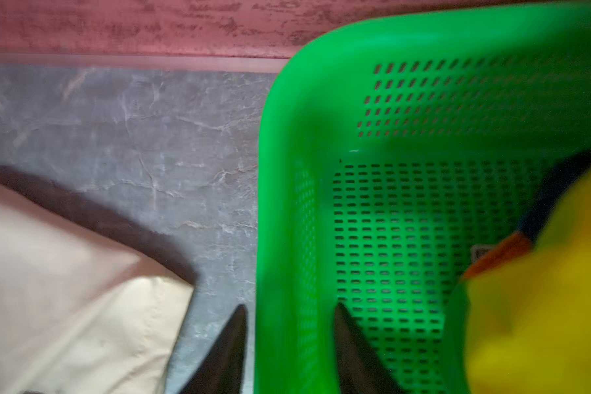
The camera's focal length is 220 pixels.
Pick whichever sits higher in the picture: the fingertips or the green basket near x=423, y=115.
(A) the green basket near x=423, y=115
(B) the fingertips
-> A
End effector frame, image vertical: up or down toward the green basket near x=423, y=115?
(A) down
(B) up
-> B
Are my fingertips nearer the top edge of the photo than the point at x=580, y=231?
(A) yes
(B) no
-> B
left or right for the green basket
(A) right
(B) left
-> A
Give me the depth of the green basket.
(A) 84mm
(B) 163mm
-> B
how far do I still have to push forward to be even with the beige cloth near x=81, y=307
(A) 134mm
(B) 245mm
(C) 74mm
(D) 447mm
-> C
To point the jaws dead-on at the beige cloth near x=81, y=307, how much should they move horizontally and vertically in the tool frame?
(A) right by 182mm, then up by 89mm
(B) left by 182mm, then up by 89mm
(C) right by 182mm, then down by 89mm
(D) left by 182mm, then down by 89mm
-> D
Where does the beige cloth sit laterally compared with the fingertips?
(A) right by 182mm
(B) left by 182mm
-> B
